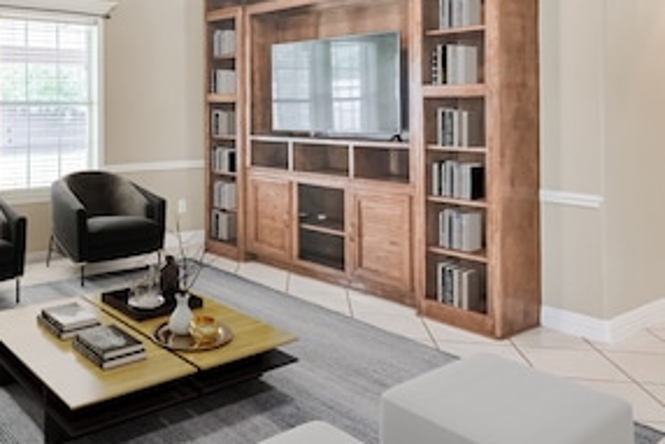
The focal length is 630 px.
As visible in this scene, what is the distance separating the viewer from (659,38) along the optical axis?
4378 mm

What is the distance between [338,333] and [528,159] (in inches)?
61.7

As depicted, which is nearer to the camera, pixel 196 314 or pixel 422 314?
pixel 196 314

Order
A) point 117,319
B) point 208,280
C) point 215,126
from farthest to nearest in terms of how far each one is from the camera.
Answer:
point 215,126
point 208,280
point 117,319

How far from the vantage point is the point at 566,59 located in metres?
4.08

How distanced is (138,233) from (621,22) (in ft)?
11.4

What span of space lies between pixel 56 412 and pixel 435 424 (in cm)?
141

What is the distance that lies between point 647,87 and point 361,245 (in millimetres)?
2032

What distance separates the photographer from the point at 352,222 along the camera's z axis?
15.9 feet

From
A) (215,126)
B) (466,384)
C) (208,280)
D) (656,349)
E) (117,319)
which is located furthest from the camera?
(215,126)

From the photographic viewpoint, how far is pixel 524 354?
3.95 m

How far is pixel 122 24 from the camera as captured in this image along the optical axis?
5.28m

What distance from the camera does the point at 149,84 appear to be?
5570 millimetres

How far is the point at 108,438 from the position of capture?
2.63 metres

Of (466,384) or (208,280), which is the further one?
(208,280)

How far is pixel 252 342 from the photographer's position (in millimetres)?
2950

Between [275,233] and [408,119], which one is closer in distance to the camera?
[408,119]

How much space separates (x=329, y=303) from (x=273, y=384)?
1.41 meters

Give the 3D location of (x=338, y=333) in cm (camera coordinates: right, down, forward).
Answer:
(-1, 64, 403)

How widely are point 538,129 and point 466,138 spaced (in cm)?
43

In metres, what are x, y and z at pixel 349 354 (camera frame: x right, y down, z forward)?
(0.05, 0.70, 3.73)

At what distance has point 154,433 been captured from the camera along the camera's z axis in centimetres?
271

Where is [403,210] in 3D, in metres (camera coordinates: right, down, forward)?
(0.43, -0.10, 4.54)
